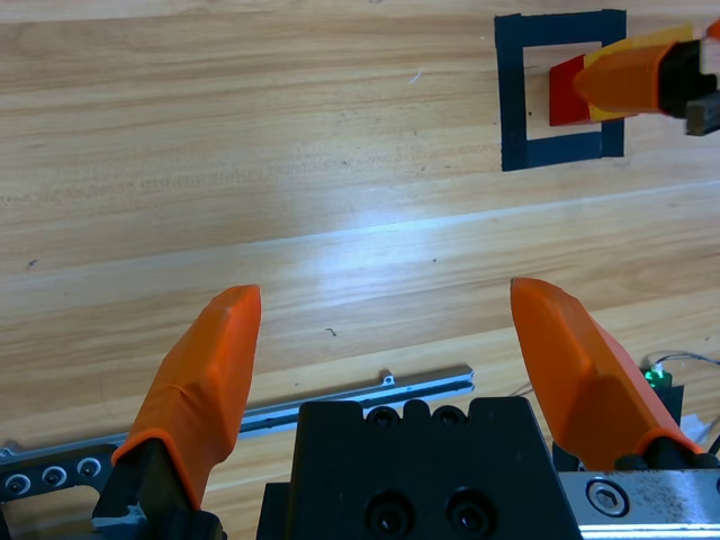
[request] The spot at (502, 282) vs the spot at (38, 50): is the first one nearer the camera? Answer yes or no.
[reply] no
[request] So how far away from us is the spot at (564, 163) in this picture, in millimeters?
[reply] The depth is 326 mm.
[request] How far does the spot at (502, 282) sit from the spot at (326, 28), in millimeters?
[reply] They're about 214 mm apart.
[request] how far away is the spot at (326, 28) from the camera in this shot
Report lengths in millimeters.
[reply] Roughly 277 mm from the viewpoint.
